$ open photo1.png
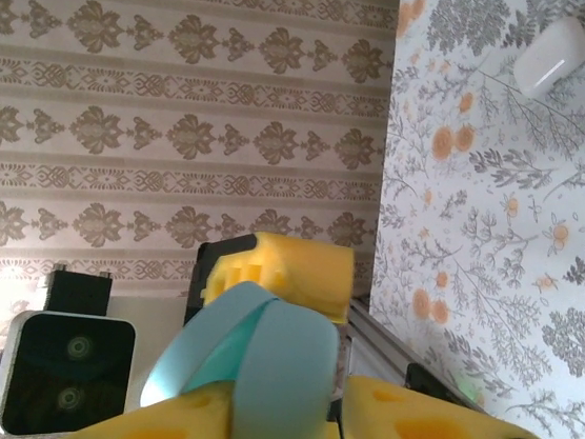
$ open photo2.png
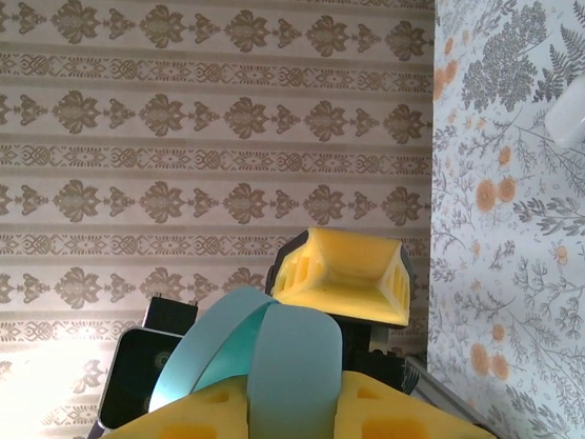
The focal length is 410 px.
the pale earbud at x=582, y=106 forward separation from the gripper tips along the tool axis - 27.5 cm
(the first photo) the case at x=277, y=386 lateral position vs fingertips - left: 0.3 cm
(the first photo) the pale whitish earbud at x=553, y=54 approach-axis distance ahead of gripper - 28.2 cm
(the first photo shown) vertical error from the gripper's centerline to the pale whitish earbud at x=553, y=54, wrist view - up: 6.8 cm
